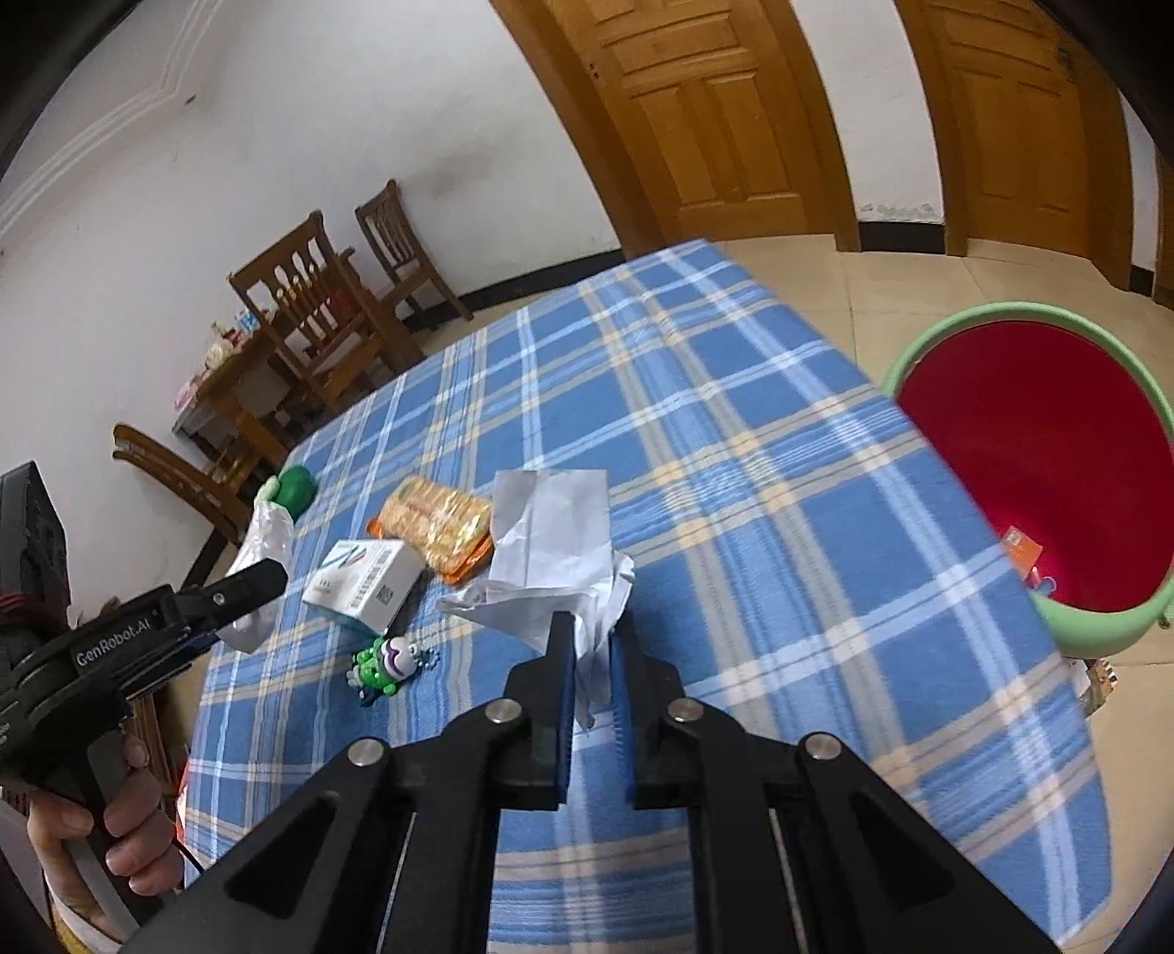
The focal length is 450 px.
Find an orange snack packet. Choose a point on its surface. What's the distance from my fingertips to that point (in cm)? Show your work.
Where the fingertips would meet: at (592, 633), depth ≈ 12.9 cm
Orange snack packet: at (437, 525), depth ≈ 22.8 cm
Forward = object depth − fingertip depth = 22.8 − 12.9 = 9.9 cm
Right of the fingertips ≈ -8.0 cm
Down from the fingertips ≈ -2.8 cm
Total distance = √(forward² + right² + down²) = √(9.9² + (-8.0)² + (-2.8)²) = 13.0 cm
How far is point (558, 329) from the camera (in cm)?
36.1
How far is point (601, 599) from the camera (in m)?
0.122
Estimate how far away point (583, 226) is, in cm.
168.4
